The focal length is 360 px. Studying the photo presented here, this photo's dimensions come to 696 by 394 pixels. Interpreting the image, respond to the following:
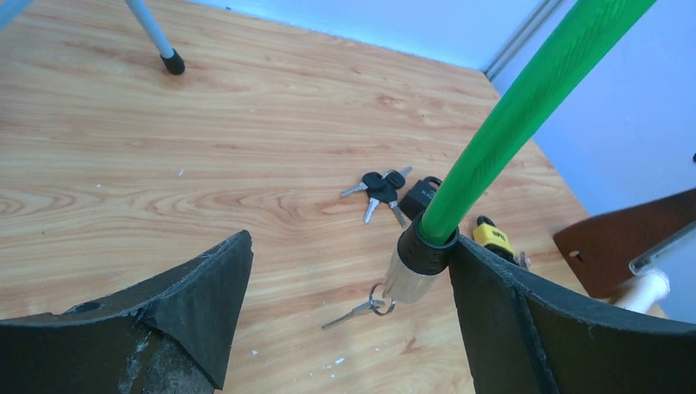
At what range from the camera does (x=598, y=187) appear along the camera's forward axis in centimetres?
69.8

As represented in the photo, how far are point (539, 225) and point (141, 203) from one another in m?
0.536

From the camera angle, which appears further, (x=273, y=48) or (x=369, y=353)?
(x=273, y=48)

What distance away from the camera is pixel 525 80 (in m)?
0.078

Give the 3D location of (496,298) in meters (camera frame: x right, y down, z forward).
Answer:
(0.040, 0.028, 0.101)

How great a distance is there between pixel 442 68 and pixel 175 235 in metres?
0.637

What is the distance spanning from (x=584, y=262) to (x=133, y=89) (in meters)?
0.612

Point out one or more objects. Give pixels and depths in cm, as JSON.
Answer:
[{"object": "small key", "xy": [354, 311], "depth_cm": 31.1}]

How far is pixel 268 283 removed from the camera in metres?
0.302

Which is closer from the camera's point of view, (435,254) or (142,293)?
(142,293)

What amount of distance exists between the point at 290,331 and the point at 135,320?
0.769 ft

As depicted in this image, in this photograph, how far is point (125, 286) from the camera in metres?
0.252

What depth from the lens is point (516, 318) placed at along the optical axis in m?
0.088

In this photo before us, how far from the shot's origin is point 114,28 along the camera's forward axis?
39.3 centimetres

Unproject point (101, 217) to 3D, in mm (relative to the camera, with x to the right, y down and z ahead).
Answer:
(-196, 14, 273)

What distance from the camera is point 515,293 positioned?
9.0 centimetres

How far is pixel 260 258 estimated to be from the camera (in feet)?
1.025

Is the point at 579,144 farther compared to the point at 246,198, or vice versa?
the point at 579,144
